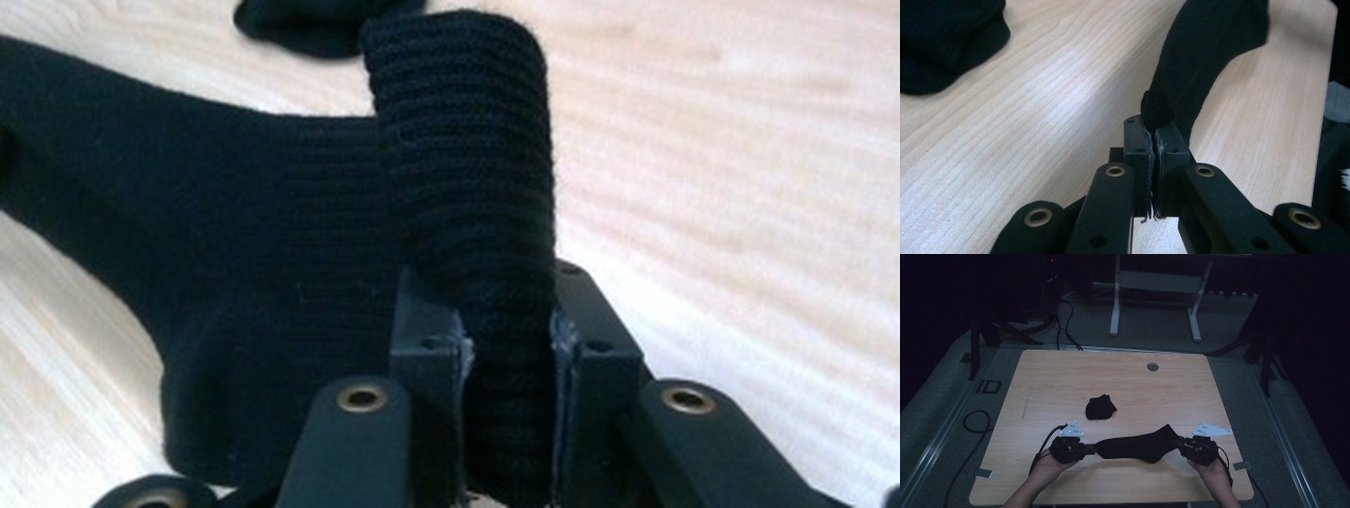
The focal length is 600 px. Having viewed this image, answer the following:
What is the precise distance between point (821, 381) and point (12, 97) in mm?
255

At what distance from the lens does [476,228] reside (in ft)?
0.29

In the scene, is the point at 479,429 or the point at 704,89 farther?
the point at 704,89

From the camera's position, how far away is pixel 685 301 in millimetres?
194

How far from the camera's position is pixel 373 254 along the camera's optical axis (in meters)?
0.12

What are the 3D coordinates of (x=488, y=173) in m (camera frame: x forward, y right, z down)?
(0.089, 0.005, -0.012)

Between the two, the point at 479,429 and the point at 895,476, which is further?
the point at 895,476

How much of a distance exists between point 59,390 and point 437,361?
191 millimetres

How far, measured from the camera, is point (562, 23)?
296mm

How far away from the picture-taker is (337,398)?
7.2 centimetres

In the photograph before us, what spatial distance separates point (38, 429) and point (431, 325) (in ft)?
0.61

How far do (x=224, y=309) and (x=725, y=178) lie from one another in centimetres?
17.8

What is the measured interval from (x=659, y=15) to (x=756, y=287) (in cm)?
15.4

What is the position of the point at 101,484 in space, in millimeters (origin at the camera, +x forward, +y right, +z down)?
(181, -110, 72)

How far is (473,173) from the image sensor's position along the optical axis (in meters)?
0.09

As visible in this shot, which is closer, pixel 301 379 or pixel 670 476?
pixel 670 476

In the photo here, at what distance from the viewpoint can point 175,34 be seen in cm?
34.6

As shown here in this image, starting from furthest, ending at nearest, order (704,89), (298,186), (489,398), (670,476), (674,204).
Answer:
(704,89)
(674,204)
(298,186)
(489,398)
(670,476)

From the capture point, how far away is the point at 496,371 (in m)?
0.08

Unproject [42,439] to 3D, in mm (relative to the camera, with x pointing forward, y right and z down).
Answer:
(194, -137, 63)

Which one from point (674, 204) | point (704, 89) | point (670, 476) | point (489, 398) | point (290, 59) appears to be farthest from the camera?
point (290, 59)

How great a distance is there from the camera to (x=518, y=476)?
82mm

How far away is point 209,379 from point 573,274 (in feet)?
0.30
